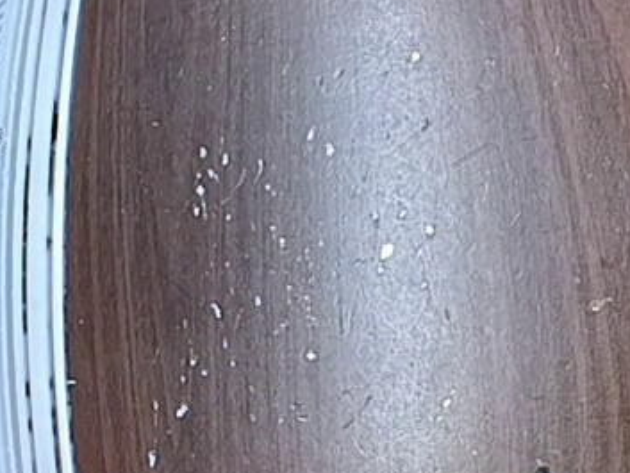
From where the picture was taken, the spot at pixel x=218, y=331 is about 23 cm away.
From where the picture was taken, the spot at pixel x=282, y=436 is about 21 cm away.
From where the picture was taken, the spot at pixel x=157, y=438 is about 24 cm away.
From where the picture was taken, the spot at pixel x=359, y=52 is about 19 cm away.
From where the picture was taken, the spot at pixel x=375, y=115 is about 19 cm away.
